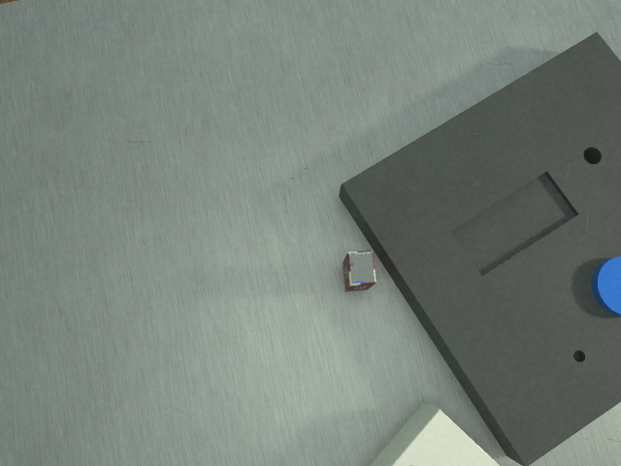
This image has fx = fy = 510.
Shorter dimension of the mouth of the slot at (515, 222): 4cm
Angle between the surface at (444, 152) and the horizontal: 0°
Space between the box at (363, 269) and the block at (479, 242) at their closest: 1cm
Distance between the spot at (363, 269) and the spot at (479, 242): 9cm
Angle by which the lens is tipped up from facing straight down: 11°
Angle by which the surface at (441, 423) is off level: 0°
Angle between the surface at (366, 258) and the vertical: 90°
